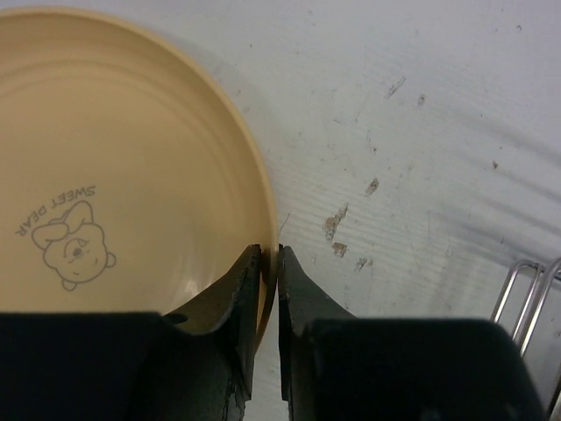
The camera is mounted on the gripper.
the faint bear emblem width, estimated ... 0.033m
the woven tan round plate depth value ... 0.170m
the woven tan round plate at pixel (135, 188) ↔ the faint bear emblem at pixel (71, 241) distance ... 0.042m
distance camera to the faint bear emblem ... 0.170m
